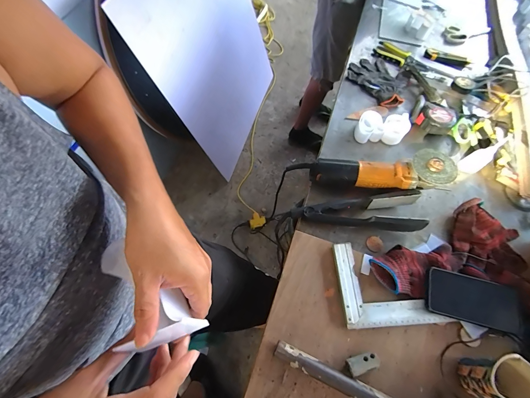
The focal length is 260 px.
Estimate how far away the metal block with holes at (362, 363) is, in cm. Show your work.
Opposite edges: (348, 369), (378, 356)
True size parallel to the image plane ≈ 5.3 cm
Size in pixels = √((378 − 348)² + (369 − 356)²) = 33 px
Distance from the camera = focal length × true size ÷ size in pixels = 260 × 5.3 ÷ 33 = 41.8 cm
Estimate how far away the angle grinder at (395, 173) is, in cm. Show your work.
Opposite edges: (311, 179), (456, 165)
True size parallel to the image plane ≈ 32.0 cm
Size in pixels = √((456 − 311)² + (179 − 165)²) = 146 px
Distance from the camera = focal length × true size ÷ size in pixels = 260 × 32.0 ÷ 146 = 57.0 cm
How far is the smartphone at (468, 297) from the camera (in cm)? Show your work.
Opposite edges: (427, 287), (521, 314)
True size parallel to the image plane ≈ 17.7 cm
Size in pixels = √((521 − 427)² + (314 − 287)²) = 98 px
Distance from the camera = focal length × true size ÷ size in pixels = 260 × 17.7 ÷ 98 = 47.0 cm
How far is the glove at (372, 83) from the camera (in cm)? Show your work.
Opposite edges: (350, 62), (400, 104)
True size parallel to the image plane ≈ 19.0 cm
Size in pixels = √((400 − 350)² + (104 − 62)²) = 65 px
Distance from the camera = focal length × true size ÷ size in pixels = 260 × 19.0 ÷ 65 = 76.0 cm
